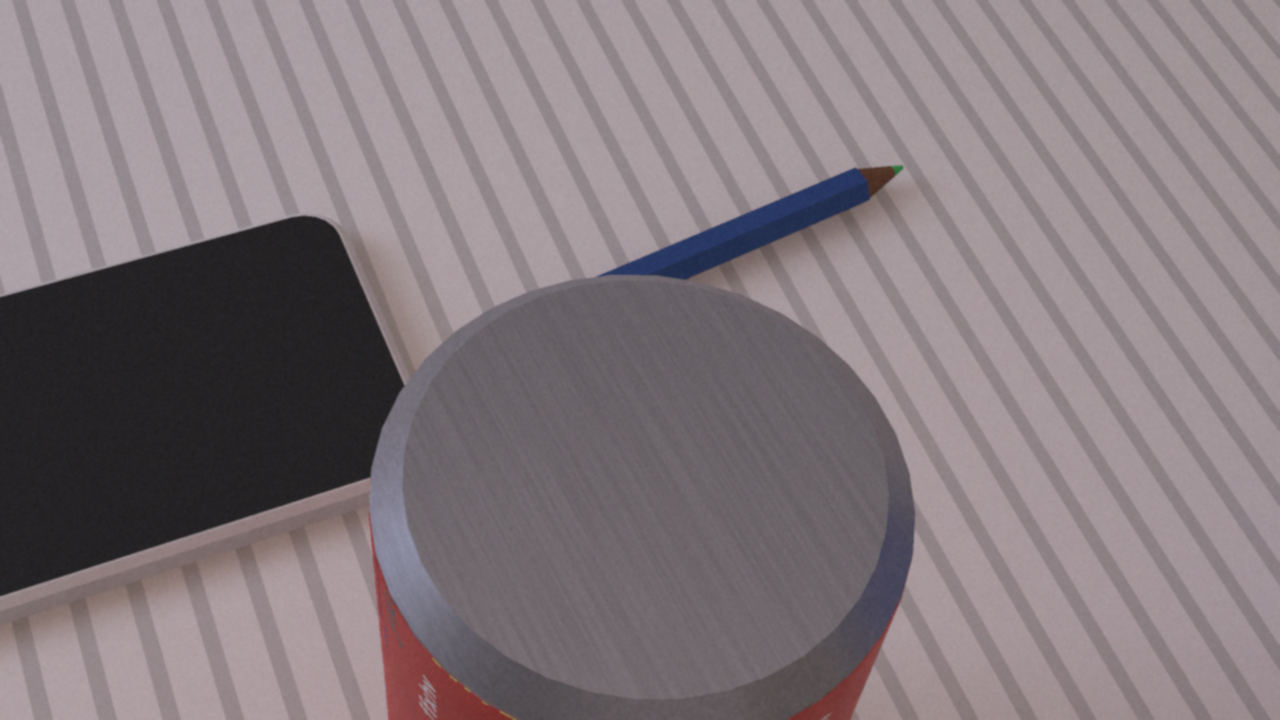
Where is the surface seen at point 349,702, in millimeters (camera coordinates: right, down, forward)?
(-53, 62, 323)

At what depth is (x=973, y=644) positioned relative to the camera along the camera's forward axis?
33.9 cm

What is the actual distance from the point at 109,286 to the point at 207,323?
0.073 ft

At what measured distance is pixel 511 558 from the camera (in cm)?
20.5

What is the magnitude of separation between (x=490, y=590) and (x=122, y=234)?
0.207 metres

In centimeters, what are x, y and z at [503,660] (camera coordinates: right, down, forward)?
(-1.5, 3.3, 19.8)

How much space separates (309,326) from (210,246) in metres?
0.029

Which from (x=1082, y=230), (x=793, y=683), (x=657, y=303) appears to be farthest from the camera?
(x=1082, y=230)

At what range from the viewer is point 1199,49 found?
43.8cm

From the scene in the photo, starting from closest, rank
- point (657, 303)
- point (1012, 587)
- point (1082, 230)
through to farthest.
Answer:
point (657, 303)
point (1012, 587)
point (1082, 230)

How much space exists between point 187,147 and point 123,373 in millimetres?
67

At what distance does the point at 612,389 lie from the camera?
8.63 inches

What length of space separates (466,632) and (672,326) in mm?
49

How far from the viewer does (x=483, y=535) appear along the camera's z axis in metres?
0.206

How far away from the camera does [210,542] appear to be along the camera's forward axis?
0.332m

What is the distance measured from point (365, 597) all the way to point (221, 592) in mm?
27

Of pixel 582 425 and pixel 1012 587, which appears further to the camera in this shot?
pixel 1012 587

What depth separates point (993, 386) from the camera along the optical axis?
374mm

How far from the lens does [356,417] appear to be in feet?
1.143

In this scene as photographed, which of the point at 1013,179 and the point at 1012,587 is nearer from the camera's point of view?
the point at 1012,587

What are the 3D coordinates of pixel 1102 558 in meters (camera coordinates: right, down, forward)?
(0.091, 0.039, 0.353)

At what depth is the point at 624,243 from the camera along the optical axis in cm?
38.9

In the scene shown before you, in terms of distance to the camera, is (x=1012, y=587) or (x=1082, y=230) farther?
(x=1082, y=230)
